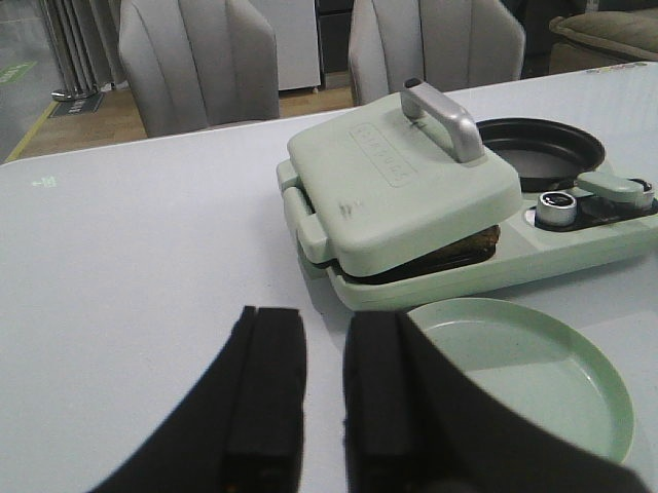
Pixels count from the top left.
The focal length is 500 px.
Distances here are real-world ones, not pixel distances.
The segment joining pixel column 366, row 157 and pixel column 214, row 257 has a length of 8.3 inches.
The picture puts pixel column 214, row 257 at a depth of 22.5 inches.
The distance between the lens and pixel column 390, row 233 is 15.7 inches.
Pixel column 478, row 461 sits 2.5 inches from the camera.
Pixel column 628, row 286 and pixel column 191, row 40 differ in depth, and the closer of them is pixel column 628, row 286.
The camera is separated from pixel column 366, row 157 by 19.5 inches.
